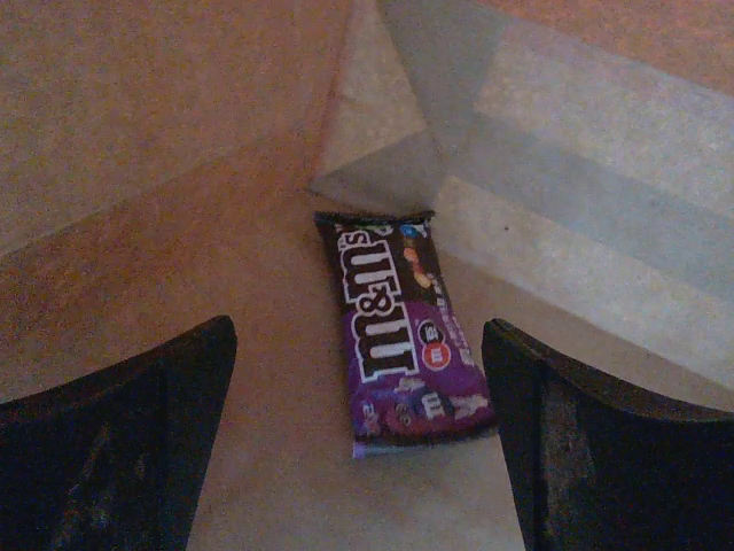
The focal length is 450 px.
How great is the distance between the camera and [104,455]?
0.08 meters

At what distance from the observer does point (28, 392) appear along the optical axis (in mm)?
164

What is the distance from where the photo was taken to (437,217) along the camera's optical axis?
0.23 metres

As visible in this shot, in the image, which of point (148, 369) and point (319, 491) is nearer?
point (148, 369)

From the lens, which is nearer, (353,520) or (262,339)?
(353,520)

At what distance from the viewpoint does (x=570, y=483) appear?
0.08 meters

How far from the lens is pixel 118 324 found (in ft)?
0.61

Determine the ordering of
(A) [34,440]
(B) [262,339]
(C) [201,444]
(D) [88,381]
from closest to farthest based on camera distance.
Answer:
1. (A) [34,440]
2. (D) [88,381]
3. (C) [201,444]
4. (B) [262,339]

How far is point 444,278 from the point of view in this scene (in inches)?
8.81

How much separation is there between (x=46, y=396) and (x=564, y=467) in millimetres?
98

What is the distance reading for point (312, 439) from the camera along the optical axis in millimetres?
172

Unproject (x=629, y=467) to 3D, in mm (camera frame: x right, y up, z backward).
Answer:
(36, -28, -64)

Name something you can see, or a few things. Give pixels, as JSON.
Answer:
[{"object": "purple candy pack", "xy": [407, 333]}]

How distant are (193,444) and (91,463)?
0.04 m

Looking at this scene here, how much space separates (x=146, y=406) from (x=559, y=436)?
0.272ft

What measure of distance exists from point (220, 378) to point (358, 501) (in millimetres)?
70

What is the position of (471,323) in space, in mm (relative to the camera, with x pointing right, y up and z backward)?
(45, -24, -211)

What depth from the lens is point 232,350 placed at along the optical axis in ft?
0.48
